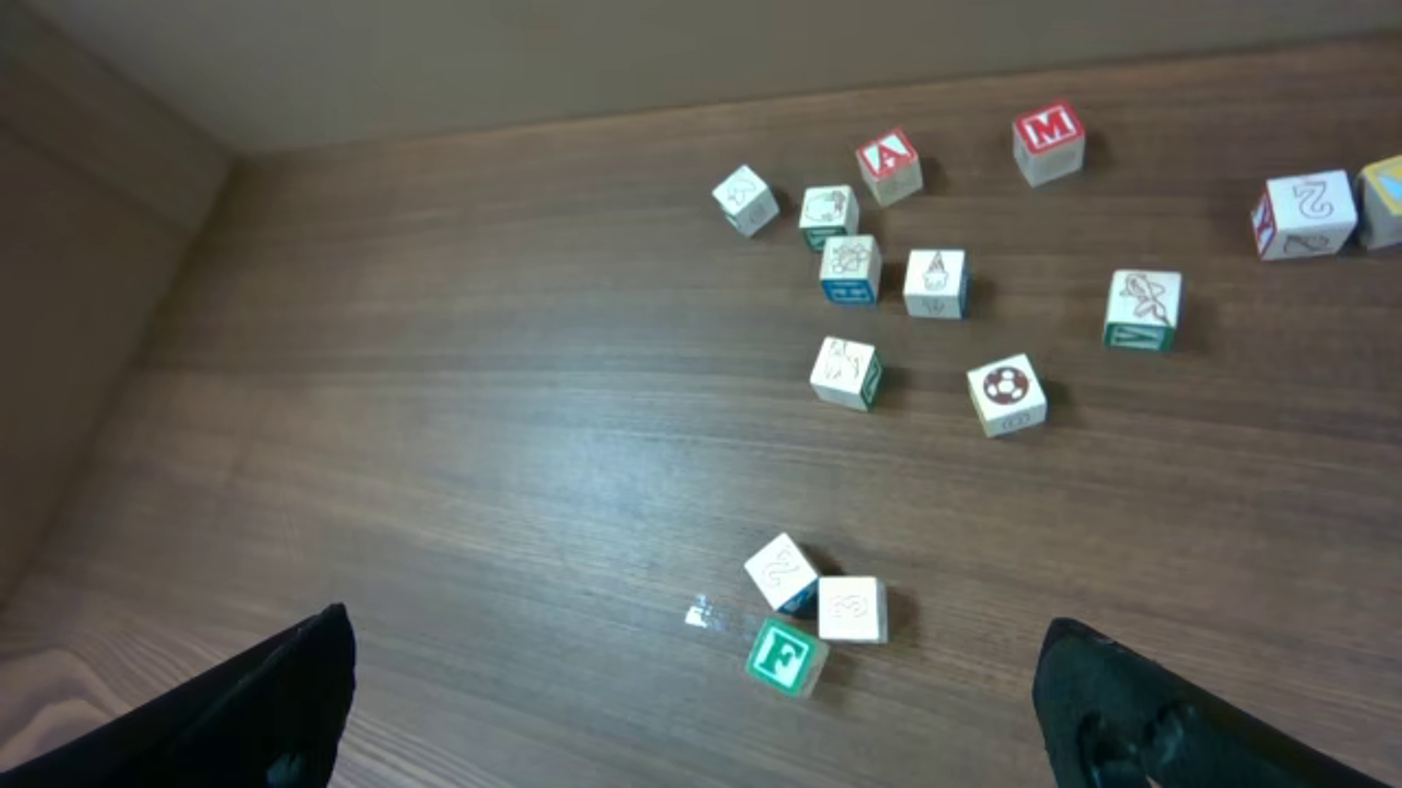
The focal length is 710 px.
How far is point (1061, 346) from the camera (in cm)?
38.9
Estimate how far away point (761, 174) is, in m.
0.518
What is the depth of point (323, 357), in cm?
64.1
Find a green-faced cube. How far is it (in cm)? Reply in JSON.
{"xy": [1146, 292], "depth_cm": 35.4}
